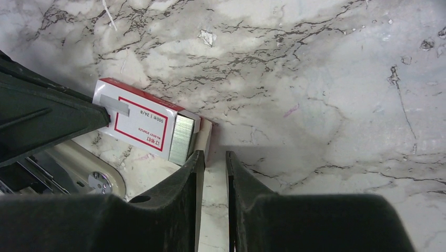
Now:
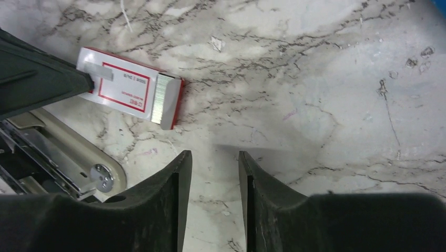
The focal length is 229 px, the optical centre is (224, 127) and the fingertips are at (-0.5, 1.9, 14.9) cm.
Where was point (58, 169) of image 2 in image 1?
[53, 180]
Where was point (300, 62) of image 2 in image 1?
[300, 52]
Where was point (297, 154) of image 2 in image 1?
[302, 153]
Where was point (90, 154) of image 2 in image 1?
[86, 161]
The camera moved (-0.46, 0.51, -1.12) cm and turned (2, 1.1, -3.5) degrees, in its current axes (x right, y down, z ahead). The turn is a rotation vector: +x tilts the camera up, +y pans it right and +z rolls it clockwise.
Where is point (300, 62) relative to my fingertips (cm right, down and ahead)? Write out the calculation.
In image 1: (300, 52)
Lens distortion: small
Corrected for the turn = (300, 52) rotated by (-2, -1.1, 3.5) degrees = (299, 66)
Shift in y = 66 - 62 = 4 px, too small to triangulate
Depth by eye ≈ 13.2 cm
Right of the camera = (x - centre x) × depth / focal length = (300 - 224) × 13.2 / 229 = 4.4 cm
Down from the camera = (y - centre y) × depth / focal length = (62 - 127) × 13.2 / 229 = -3.7 cm
From the fingertips = (right, down, depth) - fingertips = (4.4, -3.7, 13.2) - (-0.5, 1.9, 14.9) = (4.9, -5.6, -1.7) cm
Between the fingers? no
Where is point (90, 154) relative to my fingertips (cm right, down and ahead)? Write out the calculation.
In image 1: (86, 161)
Lens distortion: small
Corrected for the turn = (86, 161) rotated by (-2, -1.1, 3.5) degrees = (77, 161)
Shift in x = 77 - 90 = -13 px
Pixels from centre = 77 - 224 = -147 px
Depth = (focal length × move right - pixels from centre × move ahead) / shift = (229 × (-0.46) - (-147) × (-1.12)) / (-13) = (-105.34 - 164.64) / (-13) = -269.98 / (-13) = 20.8 cm
Right of the camera = (x - centre x) × depth / focal length = (90 - 224) × 20.8 / 229 = -12.2 cm
Down from the camera = (y - centre y) × depth / focal length = (154 - 127) × 20.8 / 229 = 2.5 cm
From the fingertips = (right, down, depth) - fingertips = (-12.2, 2.5, 20.8) - (-0.5, 1.9, 14.9) = (-11.7, 0.6, 5.9) cm
Between the fingers? no
